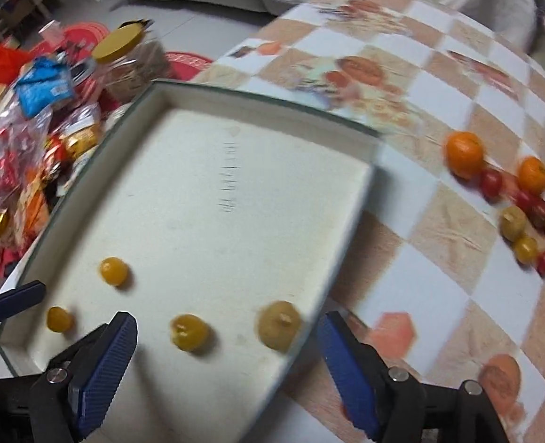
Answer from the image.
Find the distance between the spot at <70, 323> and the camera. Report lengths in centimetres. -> 17.5 centimetres
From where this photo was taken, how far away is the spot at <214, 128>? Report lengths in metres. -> 0.239 metres
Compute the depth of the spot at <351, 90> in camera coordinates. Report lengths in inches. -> 9.7 inches
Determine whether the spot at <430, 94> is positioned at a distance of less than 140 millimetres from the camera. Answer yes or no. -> no
